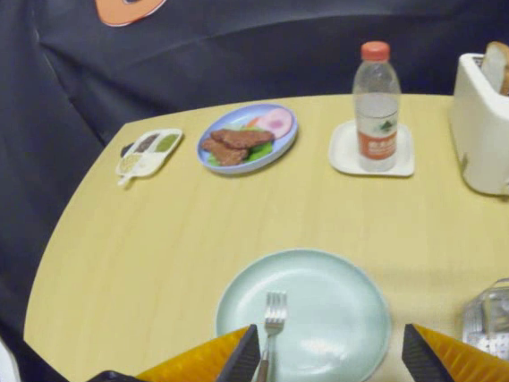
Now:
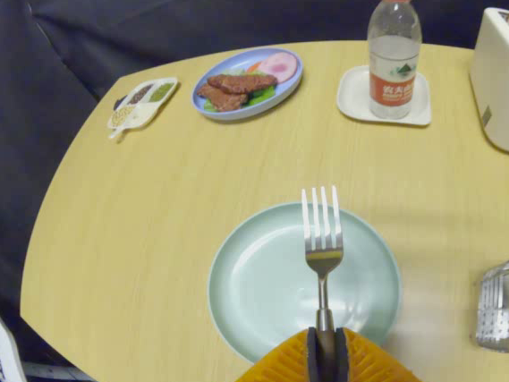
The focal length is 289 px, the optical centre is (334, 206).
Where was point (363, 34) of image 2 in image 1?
[349, 92]
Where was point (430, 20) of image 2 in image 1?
[415, 67]
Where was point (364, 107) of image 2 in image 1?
[353, 162]
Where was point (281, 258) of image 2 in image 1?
[281, 299]
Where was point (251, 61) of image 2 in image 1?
[250, 116]
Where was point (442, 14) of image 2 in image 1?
[426, 60]
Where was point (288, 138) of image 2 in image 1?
[285, 191]
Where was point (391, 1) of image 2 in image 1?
[371, 62]
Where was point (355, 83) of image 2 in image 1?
[345, 139]
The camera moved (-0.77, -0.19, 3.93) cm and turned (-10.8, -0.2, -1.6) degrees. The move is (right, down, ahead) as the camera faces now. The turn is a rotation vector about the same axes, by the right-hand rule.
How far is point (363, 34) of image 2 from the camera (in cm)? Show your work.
In image 1: (349, 92)
Lens distortion: too large to triangulate
Depth ≈ 57.3 cm
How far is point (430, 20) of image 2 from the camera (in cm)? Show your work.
In image 1: (415, 67)
Lens distortion: too large to triangulate
Depth ≈ 50.3 cm
